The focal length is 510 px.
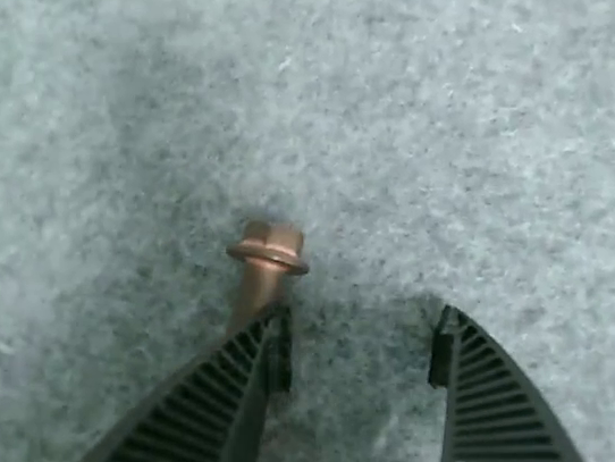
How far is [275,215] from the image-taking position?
0.139m

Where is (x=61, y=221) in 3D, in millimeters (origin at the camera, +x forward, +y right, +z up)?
(147, -68, 3)

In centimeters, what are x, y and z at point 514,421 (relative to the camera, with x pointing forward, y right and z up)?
(8.6, 3.5, -3.3)

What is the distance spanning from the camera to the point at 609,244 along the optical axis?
0.406ft

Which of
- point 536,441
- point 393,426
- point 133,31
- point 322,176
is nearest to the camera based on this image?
point 536,441

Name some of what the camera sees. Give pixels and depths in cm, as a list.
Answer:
- copper bolt [267,257]: 12.1 cm

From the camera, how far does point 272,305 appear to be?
0.406 feet

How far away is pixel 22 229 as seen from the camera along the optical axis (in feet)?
0.485

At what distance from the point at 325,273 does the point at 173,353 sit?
0.141ft

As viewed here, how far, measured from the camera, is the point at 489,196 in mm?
132

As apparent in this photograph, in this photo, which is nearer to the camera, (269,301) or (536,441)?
(536,441)

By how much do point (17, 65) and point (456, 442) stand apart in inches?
6.62

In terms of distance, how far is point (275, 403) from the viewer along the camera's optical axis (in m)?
0.123

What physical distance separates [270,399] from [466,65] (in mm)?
105

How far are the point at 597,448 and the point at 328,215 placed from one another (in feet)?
0.270

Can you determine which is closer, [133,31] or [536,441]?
[536,441]

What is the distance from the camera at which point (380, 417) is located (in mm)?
119

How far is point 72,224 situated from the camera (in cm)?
14.6
